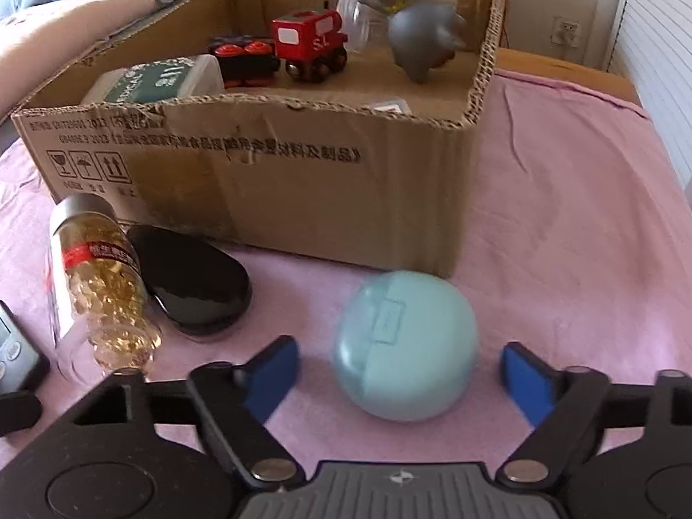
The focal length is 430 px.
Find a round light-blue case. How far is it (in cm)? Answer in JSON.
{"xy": [407, 341], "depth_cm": 12.6}
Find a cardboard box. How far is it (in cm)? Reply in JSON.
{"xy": [289, 165], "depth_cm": 14.4}
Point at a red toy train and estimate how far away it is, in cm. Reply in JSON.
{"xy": [308, 42], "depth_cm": 24.8}
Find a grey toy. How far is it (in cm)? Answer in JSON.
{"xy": [423, 28], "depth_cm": 23.7}
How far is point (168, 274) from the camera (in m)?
0.17
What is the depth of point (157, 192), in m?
0.17
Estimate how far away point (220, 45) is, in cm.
25.8
